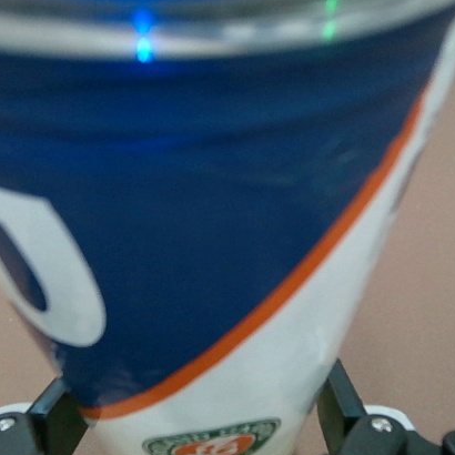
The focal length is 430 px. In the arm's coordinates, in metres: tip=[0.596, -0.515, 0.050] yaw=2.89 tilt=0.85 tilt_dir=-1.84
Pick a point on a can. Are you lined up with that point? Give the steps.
Can: at (171, 141)
Going straight down, the gripper lands at: (206, 386)
Gap right in the image ≈ -0.004 m
Gap up in the image ≈ 0.017 m
Image right, in the arm's axes = (cos(yaw), sin(yaw)) = (cos(2.89), sin(2.89)) = (-0.969, 0.249)
Image up, in the arm's axes = (-sin(yaw), cos(yaw)) = (-0.249, -0.969)
Move = gap right × image right + gap up × image up = -0.004 × (-0.969, 0.249) + 0.017 × (-0.249, -0.969) = (0.000, -0.017) m
Goal = tip + move = (0.596, -0.515) + (0.000, -0.017) = (0.596, -0.532) m
Length of the move = √(0.000² + (-0.017)²) = 0.017 m
Lined up (within 0.02 m)? 0.017 < 0.02, so yes
